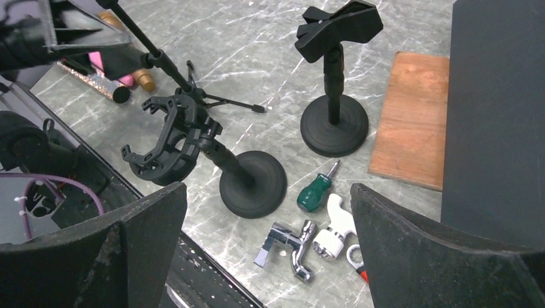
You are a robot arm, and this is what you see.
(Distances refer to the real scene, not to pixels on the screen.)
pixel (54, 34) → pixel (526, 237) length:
54 cm.
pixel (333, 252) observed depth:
37 cm.
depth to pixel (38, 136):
43 cm.
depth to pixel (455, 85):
40 cm.
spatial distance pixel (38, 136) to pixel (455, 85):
64 cm.
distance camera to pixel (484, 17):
38 cm.
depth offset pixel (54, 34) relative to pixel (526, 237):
7 cm.
